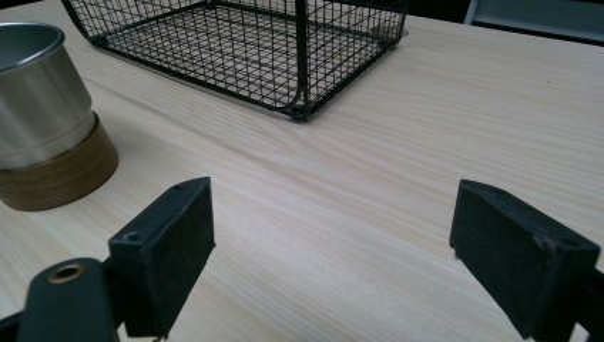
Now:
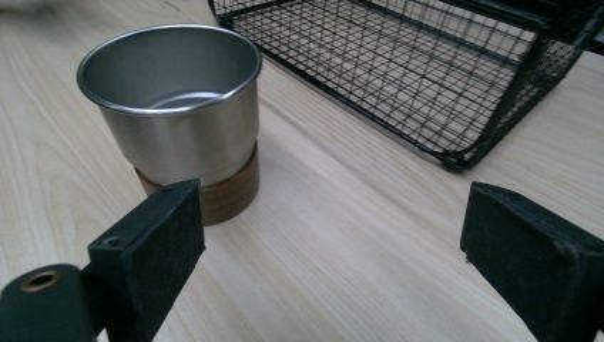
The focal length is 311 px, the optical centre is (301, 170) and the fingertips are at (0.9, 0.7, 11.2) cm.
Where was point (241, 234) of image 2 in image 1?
[95, 206]
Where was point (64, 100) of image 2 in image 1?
out of view
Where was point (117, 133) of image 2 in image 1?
out of view
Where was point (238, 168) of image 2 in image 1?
[77, 141]
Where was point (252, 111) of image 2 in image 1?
[68, 82]
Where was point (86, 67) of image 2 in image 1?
out of view
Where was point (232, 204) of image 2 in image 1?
[80, 179]
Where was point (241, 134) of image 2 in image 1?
[61, 102]
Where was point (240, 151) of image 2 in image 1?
[69, 120]
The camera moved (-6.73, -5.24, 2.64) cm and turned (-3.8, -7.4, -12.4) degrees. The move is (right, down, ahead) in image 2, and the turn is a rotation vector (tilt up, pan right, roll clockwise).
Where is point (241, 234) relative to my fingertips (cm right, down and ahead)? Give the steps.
In image 1: (95, 206)
Lens distortion: small
Without the rotation = (95, 206) rotated by (3.8, 7.4, 12.4) degrees = (148, 146)
Disparity in x = 148 - 241 = -93 px
Pixels from centre = 148 - 301 = -153 px
Depth = (focal length · move right - pixels from centre · move ahead) / disparity = (311 · (-6.73) - (-153) · 2.64) / (-93) = (-2093.03 - (-403.92)) / (-93) = -1689.11 / (-93) = 18.2 cm
Right of the camera = (x - centre x) · depth / focal length = (241 - 301) · 18.2 / 311 = -3.5 cm
Down from the camera = (y - centre y) · depth / focal length = (234 - 170) · 18.2 / 311 = 3.7 cm
From the fingertips = (right, down, depth) - fingertips = (-3.5, 3.7, 18.2) - (0.9, 0.7, 11.2) = (-4.4, 3.0, 7.0) cm
Between the fingers? no
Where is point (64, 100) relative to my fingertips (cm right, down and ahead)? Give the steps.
In image 1: out of view, so can't triangulate
Estimated depth ≈ 25.1 cm
Right of the camera ≈ -19.3 cm
Down from the camera ≈ -5.7 cm
From the fingertips = (right, down, depth) - fingertips = (-19.3, -5.7, 25.1) - (0.9, 0.7, 11.2) = (-20.2, -6.4, 13.9) cm
Between the fingers? no
